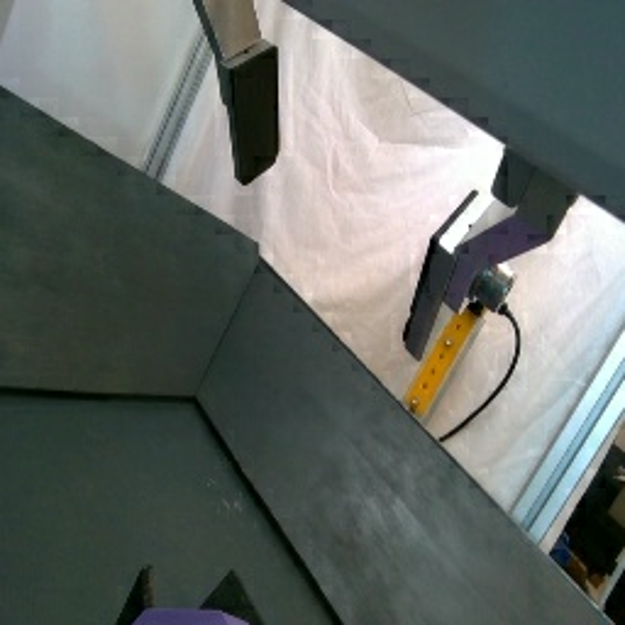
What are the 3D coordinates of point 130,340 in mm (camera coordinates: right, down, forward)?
(-197, 22, 431)

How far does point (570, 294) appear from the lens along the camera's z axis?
20.09 inches

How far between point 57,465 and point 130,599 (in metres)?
0.153

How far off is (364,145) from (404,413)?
40.5cm

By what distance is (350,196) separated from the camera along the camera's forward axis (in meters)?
0.710

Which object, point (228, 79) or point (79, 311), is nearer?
point (228, 79)

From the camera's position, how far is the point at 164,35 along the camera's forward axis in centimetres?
91.0

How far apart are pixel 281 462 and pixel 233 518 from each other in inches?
3.17

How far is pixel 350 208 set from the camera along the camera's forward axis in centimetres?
70.3

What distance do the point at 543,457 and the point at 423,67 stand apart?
521mm

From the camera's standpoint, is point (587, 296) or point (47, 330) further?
point (587, 296)

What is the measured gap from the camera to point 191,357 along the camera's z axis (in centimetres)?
50.6

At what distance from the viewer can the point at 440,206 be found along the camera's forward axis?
2.034 feet

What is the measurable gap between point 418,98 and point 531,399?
435 mm

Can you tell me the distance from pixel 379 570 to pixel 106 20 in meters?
0.962

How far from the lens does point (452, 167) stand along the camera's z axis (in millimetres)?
634

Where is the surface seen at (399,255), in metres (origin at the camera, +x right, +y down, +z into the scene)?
(0.153, -0.073, 0.624)

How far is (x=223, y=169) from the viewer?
848 mm

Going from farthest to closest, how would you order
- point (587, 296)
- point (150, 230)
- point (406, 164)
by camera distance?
point (406, 164) → point (587, 296) → point (150, 230)

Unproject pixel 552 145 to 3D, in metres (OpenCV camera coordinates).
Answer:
(0.043, -0.022, 0.065)

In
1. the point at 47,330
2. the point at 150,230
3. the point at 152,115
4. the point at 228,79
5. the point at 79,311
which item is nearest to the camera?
the point at 228,79

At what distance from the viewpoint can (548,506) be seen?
46.0cm

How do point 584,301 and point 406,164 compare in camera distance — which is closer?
point 584,301
